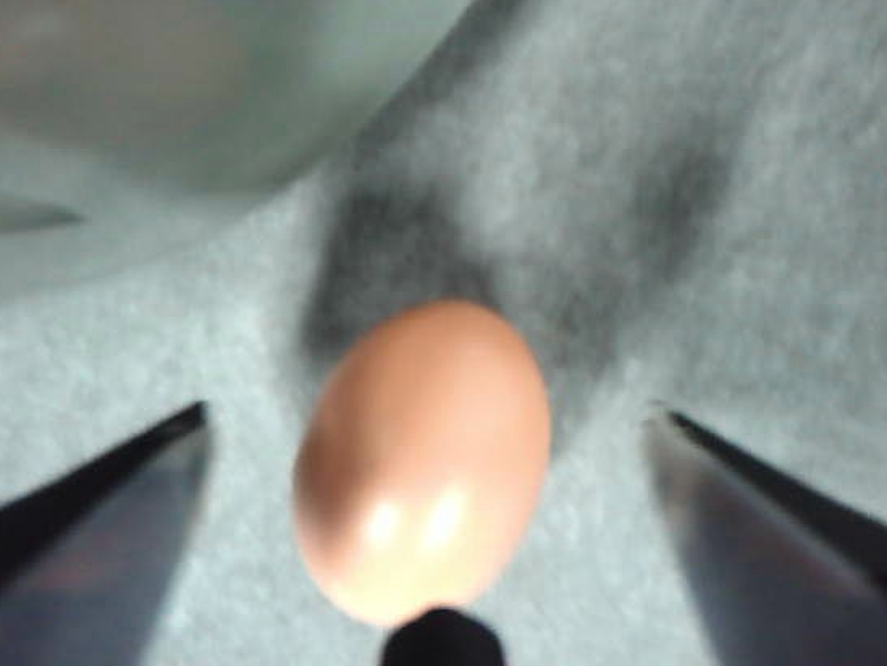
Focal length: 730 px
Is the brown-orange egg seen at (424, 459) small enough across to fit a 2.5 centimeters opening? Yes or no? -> No
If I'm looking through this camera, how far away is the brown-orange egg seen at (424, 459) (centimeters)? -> That's 11.6 centimeters.
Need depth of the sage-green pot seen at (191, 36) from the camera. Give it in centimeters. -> I'd say 5.2 centimeters.
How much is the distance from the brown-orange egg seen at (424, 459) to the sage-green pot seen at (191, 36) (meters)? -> About 0.081 meters.
